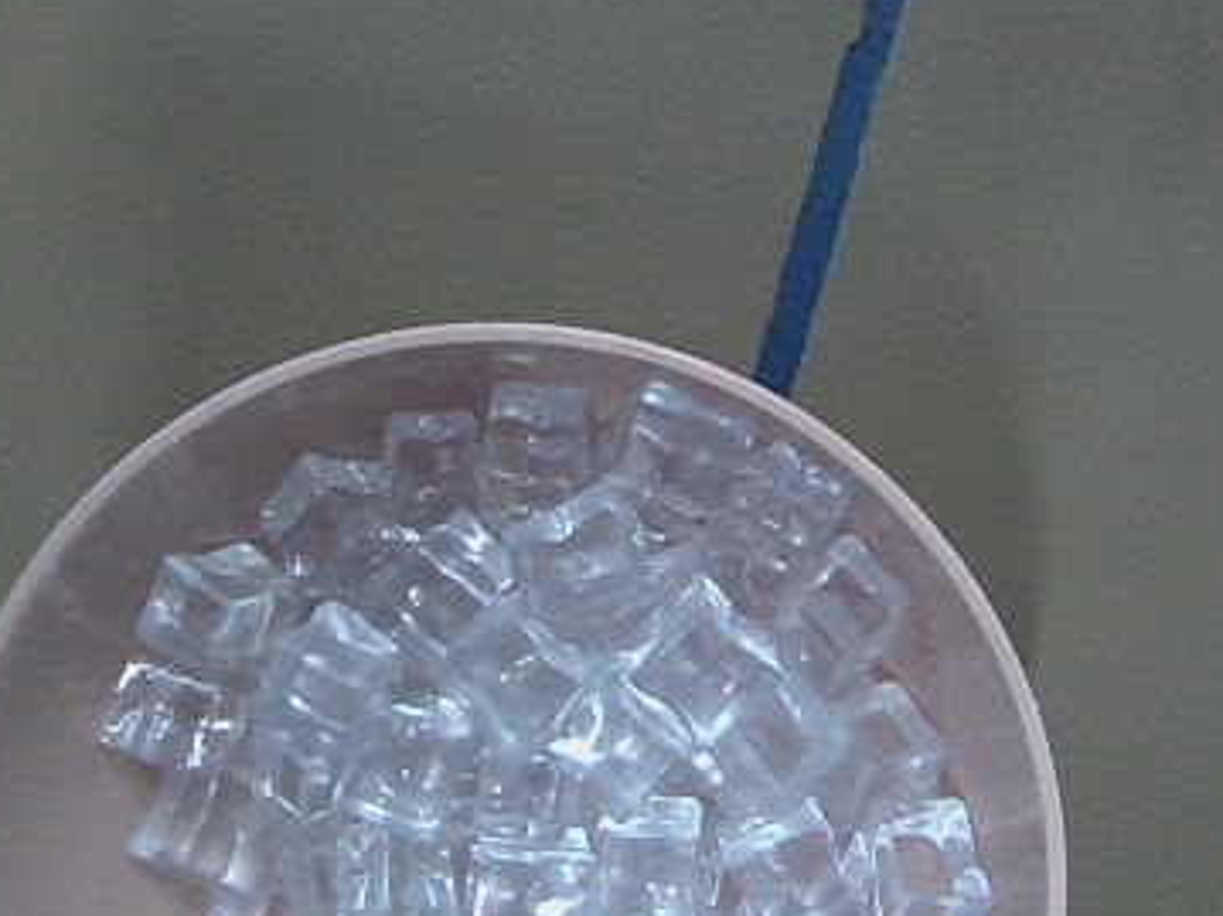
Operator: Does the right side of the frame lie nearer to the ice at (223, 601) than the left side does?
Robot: No
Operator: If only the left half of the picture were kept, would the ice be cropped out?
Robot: No
